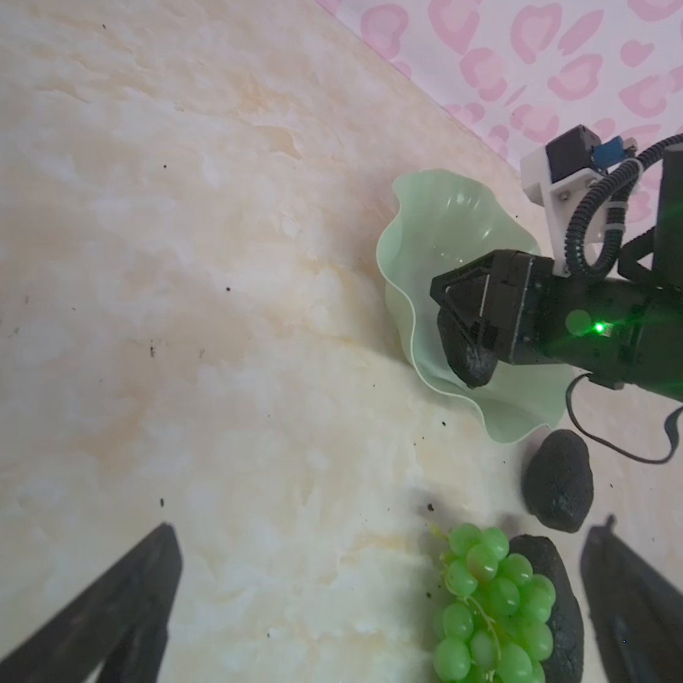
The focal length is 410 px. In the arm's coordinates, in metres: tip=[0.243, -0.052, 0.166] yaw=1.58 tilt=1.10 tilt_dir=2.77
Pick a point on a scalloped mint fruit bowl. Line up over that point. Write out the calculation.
Scalloped mint fruit bowl: pixel (451, 223)
Where the gripper would land: (183, 557)
Offset right in the picture ~ 0.179 m
Offset up in the picture ~ 0.262 m
Picture right, in the arm's axes = (cos(yaw), sin(yaw)) = (cos(1.58), sin(1.58)) = (-0.009, 1.000)
Picture up, in the arm's axes = (-sin(yaw), cos(yaw)) = (-1.000, -0.009)
Move = offset right * picture right + offset up * picture up = 0.179 * (-0.009, 1.000) + 0.262 * (-1.000, -0.009) = (-0.264, 0.177) m
Goal = tip + move = (0.243, -0.052) + (-0.264, 0.177) = (-0.021, 0.125) m
Length of the move = sqrt((-0.264)**2 + 0.177**2) = 0.318 m
Lined up to begin with (within 0.02 m)? 0.318 >= 0.02, so no
